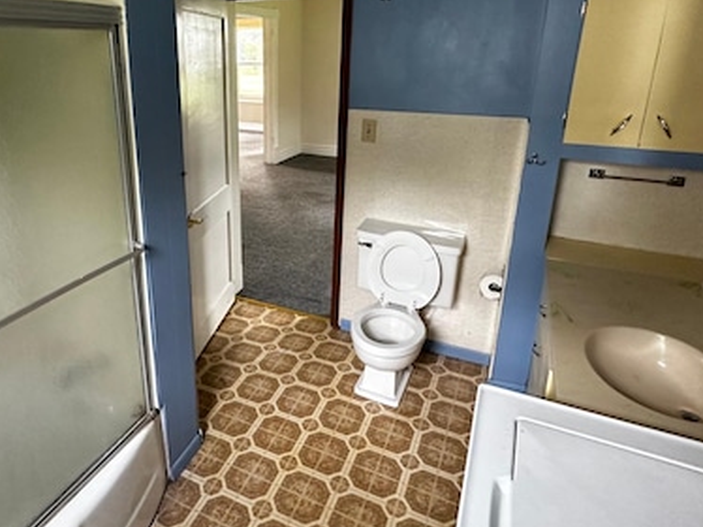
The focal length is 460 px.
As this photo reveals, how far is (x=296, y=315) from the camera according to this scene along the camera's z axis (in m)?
2.97

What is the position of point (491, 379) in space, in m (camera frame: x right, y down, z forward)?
(0.63, 0.52, 2.46)

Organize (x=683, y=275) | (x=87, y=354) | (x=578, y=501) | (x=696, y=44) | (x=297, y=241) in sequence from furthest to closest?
(x=297, y=241), (x=683, y=275), (x=696, y=44), (x=87, y=354), (x=578, y=501)

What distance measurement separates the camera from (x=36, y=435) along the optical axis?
49.5 inches

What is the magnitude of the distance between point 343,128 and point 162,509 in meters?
1.86

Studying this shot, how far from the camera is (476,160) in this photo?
7.39 feet

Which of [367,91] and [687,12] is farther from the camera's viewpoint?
[367,91]

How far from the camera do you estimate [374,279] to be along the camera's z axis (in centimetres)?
248

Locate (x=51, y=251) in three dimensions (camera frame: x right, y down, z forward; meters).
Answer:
(-0.85, -0.04, 1.18)

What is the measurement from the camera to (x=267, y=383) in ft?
7.90

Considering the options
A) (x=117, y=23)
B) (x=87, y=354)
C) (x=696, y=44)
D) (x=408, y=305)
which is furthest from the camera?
(x=408, y=305)

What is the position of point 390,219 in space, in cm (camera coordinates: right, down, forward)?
(18, -26, 249)

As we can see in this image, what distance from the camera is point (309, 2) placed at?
19.1 ft

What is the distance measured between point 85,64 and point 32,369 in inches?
34.2

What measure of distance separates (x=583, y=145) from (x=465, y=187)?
1.84ft

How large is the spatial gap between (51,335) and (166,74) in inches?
34.4

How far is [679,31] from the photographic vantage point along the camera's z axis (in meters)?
1.65

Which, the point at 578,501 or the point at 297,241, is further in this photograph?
the point at 297,241

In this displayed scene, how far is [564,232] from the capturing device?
85.0 inches

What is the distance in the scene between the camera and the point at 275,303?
308 centimetres

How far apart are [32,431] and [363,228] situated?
5.39ft

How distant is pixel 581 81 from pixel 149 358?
6.18 ft
